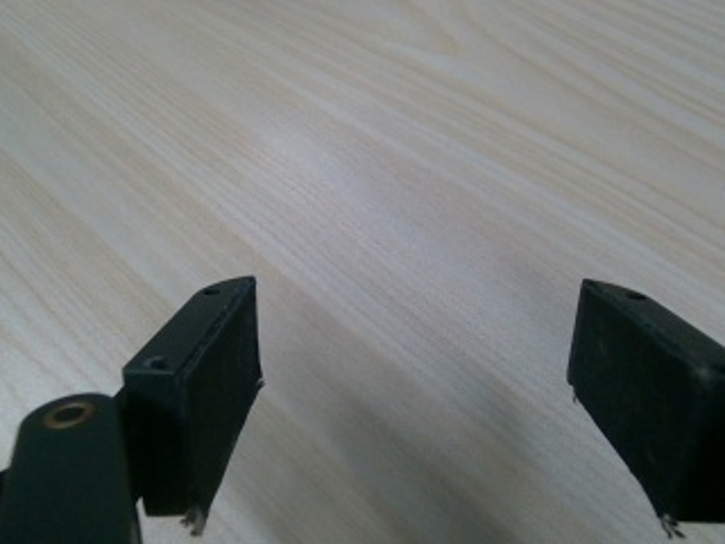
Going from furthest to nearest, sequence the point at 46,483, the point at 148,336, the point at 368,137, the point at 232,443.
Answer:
1. the point at 368,137
2. the point at 148,336
3. the point at 232,443
4. the point at 46,483

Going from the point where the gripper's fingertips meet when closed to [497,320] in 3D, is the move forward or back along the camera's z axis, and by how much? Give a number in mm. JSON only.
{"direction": "forward", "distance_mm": 23}

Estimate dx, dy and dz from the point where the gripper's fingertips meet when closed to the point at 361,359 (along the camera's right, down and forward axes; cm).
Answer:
(-1.0, 1.7, 1.9)

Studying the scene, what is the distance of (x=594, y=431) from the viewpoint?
0.12 m

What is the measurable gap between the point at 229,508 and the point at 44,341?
70 mm

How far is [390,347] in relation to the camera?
0.435 feet

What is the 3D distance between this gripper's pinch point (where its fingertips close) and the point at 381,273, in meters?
0.03

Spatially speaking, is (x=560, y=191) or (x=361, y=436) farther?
(x=560, y=191)

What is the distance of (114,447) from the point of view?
0.06m

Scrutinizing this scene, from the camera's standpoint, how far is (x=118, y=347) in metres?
0.13

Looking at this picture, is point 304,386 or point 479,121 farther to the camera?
point 479,121

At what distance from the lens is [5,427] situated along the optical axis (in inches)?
4.95

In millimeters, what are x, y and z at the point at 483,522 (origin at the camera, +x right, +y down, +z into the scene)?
(28, 59, 115)

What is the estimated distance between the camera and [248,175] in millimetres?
157

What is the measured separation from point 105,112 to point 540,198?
5.81 inches

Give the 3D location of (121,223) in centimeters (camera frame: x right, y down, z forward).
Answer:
(-7.4, -1.5, 15.0)

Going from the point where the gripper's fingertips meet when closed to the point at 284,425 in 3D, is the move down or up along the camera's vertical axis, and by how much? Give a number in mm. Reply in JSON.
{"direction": "down", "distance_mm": 32}

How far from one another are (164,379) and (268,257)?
83 millimetres

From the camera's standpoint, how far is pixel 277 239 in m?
0.15

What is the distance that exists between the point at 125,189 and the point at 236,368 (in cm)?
9.9

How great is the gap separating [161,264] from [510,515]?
0.377ft

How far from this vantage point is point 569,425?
0.12 meters

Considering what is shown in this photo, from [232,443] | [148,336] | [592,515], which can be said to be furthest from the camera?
[148,336]

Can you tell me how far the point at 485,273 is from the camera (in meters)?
0.14

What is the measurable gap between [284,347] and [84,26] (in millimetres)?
151

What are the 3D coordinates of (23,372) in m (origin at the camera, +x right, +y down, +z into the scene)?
(-0.090, 0.027, 0.131)
